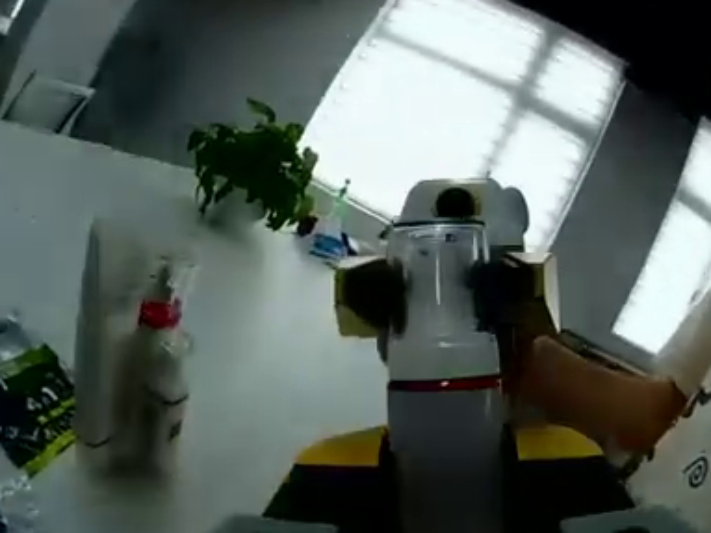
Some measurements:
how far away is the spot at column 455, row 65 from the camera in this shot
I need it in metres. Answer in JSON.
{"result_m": 2.31}
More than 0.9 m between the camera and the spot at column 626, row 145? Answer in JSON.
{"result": true}
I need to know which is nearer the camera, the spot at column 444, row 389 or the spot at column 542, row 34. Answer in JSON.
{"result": "spot at column 444, row 389"}
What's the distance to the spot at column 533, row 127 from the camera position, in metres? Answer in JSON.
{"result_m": 2.23}
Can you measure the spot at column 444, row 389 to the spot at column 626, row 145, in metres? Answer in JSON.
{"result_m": 2.72}
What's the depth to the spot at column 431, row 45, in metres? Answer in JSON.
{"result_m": 2.34}
